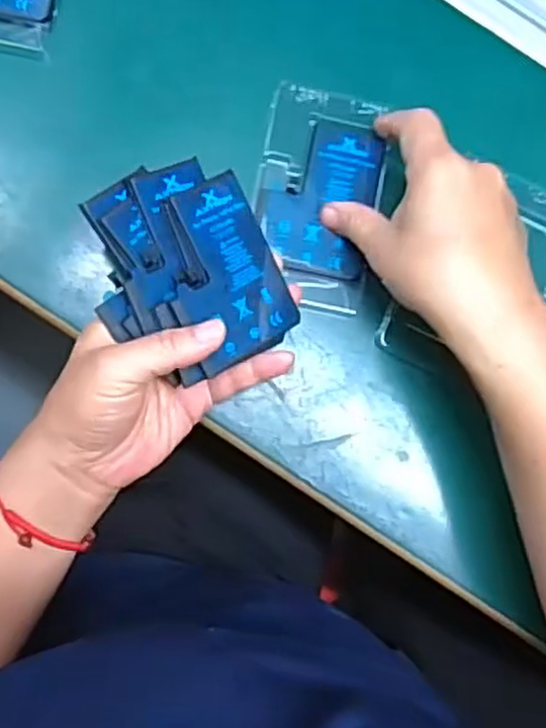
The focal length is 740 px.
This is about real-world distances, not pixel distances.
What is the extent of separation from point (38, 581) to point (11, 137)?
244mm

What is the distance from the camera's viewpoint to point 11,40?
414 mm

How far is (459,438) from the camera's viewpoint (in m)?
0.428

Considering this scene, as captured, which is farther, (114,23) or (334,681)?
(114,23)

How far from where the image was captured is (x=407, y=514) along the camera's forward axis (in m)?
0.434

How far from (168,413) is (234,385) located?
3.7cm

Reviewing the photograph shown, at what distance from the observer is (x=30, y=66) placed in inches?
16.40

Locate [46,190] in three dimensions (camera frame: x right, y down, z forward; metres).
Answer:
(-0.130, -0.100, 0.413)

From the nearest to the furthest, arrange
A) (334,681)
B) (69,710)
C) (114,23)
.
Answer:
1. (69,710)
2. (334,681)
3. (114,23)

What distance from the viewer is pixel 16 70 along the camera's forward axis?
1.358 feet

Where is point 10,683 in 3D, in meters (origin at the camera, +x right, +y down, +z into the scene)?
(-0.094, 0.113, 0.275)

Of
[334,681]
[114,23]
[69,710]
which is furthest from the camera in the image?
[114,23]

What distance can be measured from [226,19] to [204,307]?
191 mm

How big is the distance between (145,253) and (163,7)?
170mm

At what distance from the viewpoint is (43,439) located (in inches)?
14.21

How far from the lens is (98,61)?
422 mm

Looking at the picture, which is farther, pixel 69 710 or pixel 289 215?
pixel 289 215

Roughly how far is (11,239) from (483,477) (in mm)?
295

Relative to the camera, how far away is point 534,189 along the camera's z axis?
43.9 cm

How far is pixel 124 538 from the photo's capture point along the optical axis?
51.4 cm

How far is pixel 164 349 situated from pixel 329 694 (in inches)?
6.29

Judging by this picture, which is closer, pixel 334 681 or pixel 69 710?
pixel 69 710

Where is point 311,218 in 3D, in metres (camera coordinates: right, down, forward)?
(0.022, -0.086, 0.429)
